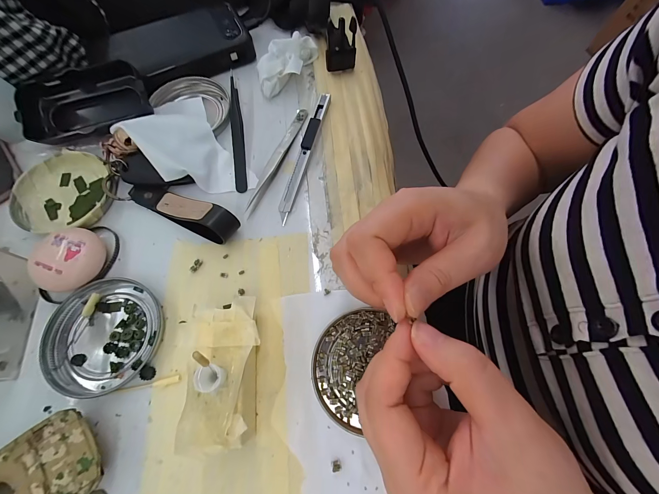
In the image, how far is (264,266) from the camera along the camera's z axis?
0.753ft

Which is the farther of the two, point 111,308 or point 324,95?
point 324,95

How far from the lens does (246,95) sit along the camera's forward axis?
0.968ft

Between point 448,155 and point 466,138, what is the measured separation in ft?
0.382

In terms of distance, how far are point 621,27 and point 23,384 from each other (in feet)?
7.022

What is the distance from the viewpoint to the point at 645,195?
0.159m

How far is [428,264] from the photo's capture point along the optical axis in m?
0.150

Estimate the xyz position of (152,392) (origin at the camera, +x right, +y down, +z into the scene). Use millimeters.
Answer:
(-121, 99, 196)

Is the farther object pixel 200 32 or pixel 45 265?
pixel 200 32

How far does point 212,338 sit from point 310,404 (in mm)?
79

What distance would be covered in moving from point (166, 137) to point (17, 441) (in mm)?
227

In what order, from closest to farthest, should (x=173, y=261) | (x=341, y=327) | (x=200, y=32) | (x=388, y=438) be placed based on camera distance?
(x=388, y=438) → (x=341, y=327) → (x=173, y=261) → (x=200, y=32)

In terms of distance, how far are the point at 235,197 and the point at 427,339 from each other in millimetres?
195

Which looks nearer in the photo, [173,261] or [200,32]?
[173,261]

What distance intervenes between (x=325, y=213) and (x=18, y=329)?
0.246 metres

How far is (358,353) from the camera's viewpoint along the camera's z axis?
0.198 m

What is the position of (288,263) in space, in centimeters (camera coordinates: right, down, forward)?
(-3.3, 1.3, 23.0)

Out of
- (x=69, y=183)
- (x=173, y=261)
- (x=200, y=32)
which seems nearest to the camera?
(x=173, y=261)

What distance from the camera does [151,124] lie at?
0.824 ft

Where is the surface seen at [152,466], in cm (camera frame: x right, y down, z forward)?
(-11.2, 13.9, 18.1)

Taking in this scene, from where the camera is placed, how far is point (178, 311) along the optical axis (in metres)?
0.216

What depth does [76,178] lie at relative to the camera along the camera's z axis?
0.258m

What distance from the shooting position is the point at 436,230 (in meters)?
0.160
